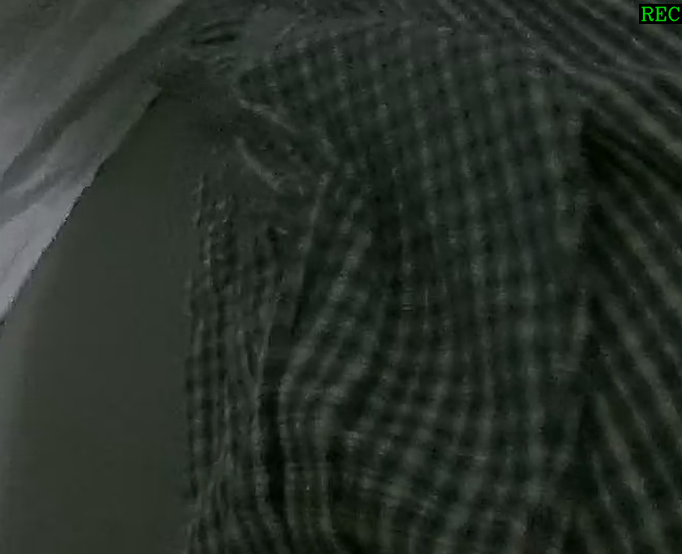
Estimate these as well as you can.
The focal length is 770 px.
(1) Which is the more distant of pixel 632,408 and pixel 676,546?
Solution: pixel 632,408
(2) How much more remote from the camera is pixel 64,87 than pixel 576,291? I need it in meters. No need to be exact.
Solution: 0.49
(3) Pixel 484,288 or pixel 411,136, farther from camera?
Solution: pixel 411,136
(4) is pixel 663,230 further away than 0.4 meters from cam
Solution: no
